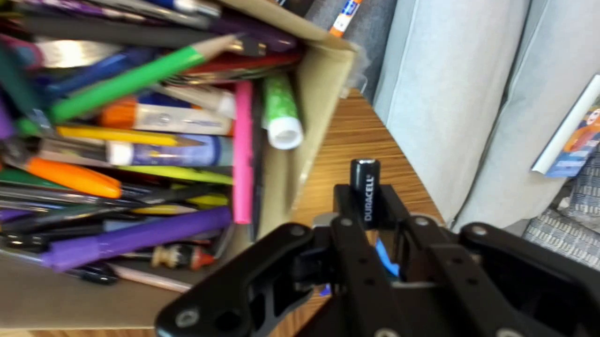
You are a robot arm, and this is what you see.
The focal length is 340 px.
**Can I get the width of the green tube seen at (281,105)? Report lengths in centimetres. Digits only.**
2

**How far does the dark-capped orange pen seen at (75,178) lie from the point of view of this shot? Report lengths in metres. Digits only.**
0.20

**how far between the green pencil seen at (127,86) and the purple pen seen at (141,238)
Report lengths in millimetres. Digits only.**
103

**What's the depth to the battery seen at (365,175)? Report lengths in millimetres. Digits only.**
156

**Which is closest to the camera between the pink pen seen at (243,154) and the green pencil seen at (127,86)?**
green pencil

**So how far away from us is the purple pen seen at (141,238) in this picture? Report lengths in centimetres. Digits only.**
23

